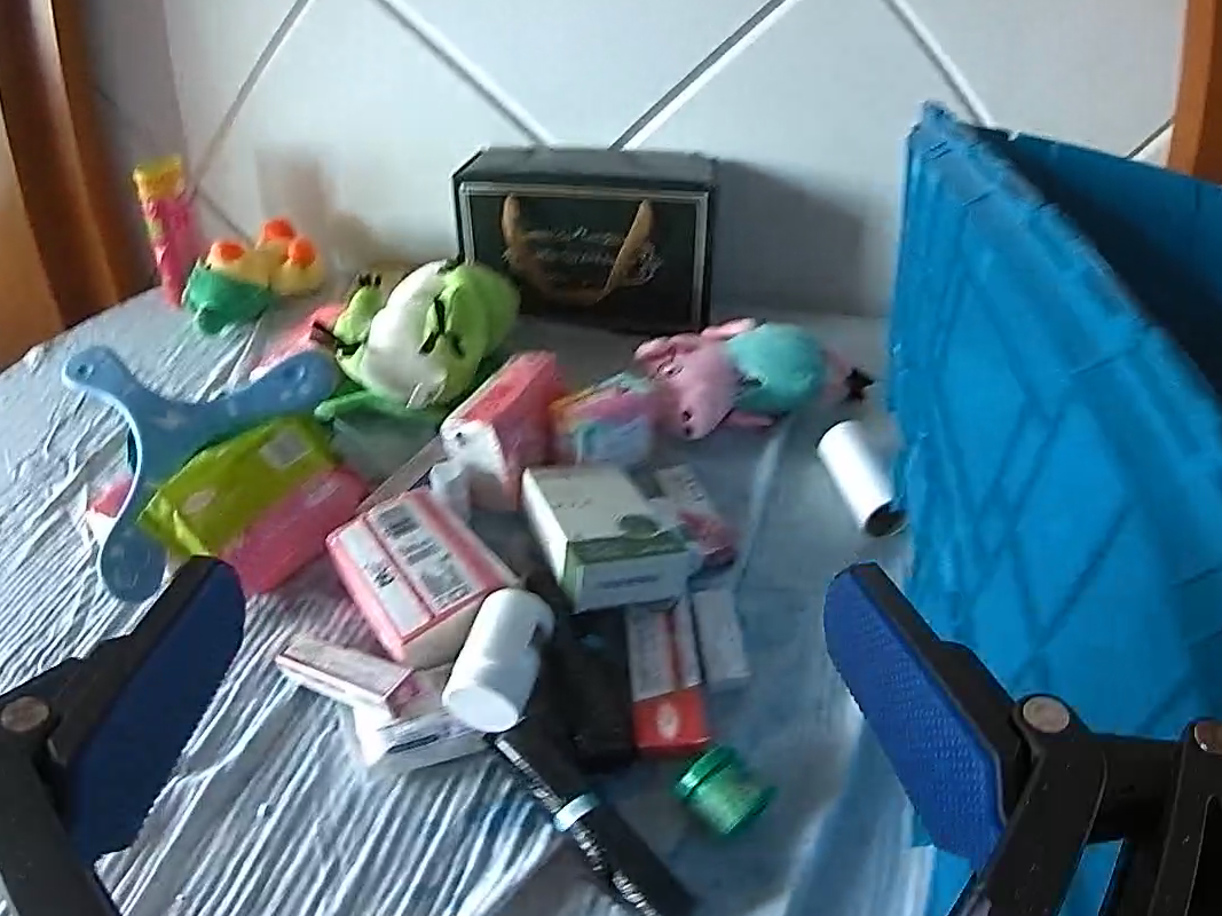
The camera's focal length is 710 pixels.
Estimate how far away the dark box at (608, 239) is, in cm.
75.5
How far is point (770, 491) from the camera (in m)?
0.538
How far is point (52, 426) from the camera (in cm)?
66.8
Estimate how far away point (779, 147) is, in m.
0.737
